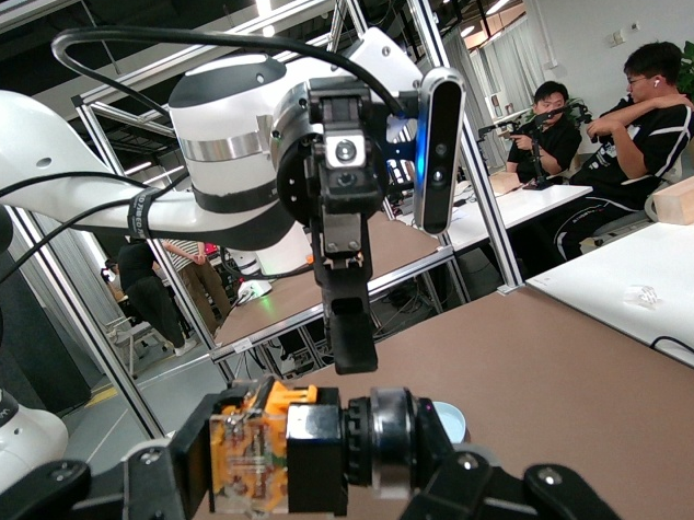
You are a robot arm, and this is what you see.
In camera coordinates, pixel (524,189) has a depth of 244.2 cm.
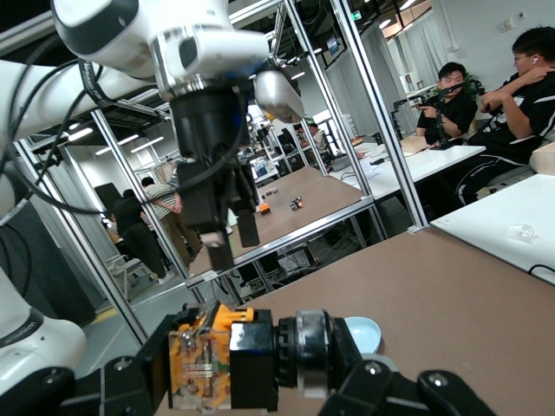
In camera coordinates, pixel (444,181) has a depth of 210.7 cm.
